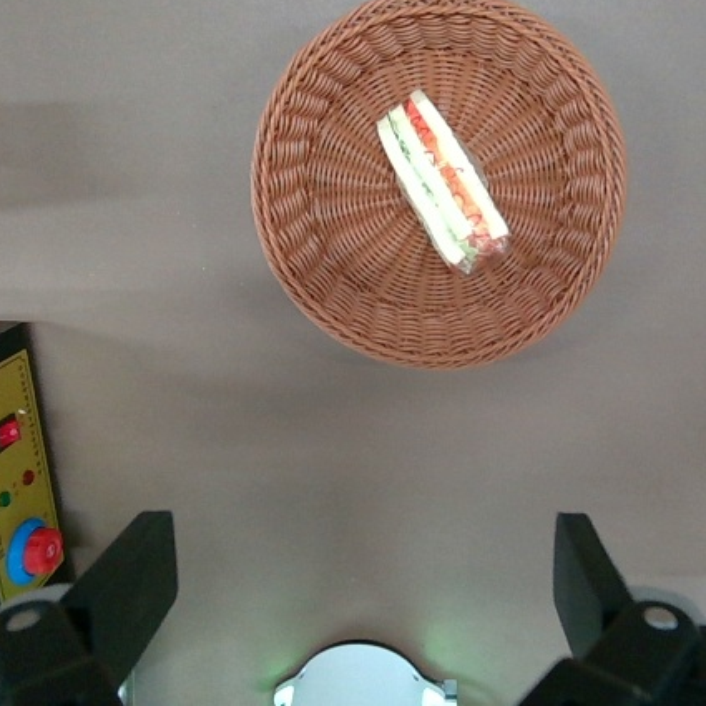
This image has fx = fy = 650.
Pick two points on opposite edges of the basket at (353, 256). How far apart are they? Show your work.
Real size ≈ 28.8 cm
Edge pixels: (253, 179), (623, 179)
Apparent size = 623 − 253 = 370 px
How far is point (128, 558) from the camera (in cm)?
12.4
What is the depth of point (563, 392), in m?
0.609
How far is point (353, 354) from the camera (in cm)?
60.2
